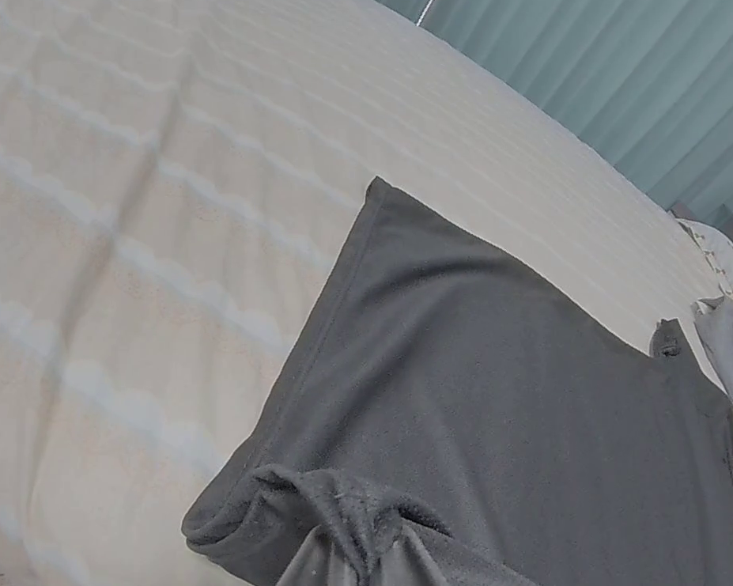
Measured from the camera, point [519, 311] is 34 centimeters away.
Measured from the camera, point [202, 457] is 17 centimeters away.
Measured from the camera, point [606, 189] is 91 centimeters away.
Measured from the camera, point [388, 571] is 7 centimeters away.
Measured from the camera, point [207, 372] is 19 centimeters away.
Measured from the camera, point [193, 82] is 35 centimeters away.
